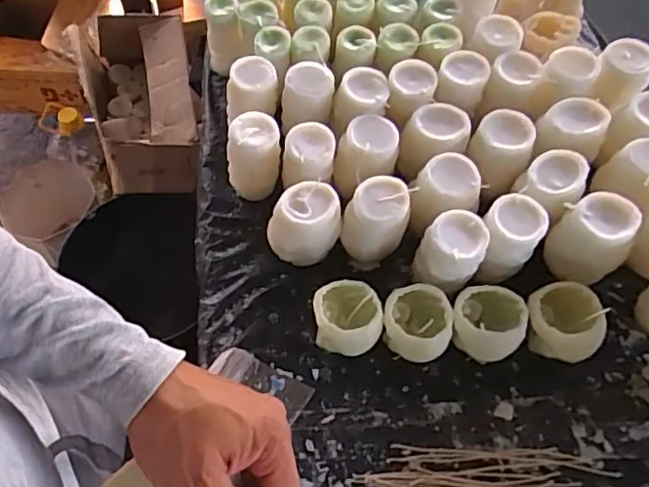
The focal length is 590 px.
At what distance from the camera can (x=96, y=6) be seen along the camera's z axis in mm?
1364

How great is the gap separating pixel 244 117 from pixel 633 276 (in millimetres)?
498

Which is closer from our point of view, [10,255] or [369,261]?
[10,255]

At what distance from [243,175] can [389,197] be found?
0.596 feet

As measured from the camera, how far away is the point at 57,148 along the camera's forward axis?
1.290 m

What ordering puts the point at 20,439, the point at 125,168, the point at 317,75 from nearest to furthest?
the point at 20,439 → the point at 317,75 → the point at 125,168

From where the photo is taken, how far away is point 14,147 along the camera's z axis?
1.534 m

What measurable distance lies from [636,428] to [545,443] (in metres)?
0.094

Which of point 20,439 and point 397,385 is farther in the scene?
point 397,385

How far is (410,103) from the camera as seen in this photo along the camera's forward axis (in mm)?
725

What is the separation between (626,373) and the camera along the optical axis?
694 millimetres

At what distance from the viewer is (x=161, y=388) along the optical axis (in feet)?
1.061

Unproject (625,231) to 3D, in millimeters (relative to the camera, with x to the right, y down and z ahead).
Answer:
(304, -14, 659)

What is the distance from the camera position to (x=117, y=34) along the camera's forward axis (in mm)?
1244

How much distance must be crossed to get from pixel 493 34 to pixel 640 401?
1.488 feet

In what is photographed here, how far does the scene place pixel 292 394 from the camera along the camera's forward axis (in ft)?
2.136

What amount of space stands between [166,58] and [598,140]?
819 mm

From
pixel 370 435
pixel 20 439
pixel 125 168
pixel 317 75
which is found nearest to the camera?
pixel 20 439

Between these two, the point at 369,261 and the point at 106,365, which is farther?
the point at 369,261

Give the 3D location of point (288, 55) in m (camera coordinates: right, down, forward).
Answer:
(-0.048, -0.240, 0.742)

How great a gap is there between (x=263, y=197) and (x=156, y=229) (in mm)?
521

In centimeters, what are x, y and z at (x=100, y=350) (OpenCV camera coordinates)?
(-12.9, 6.2, 32.9)

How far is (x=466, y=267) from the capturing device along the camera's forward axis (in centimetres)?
65.3
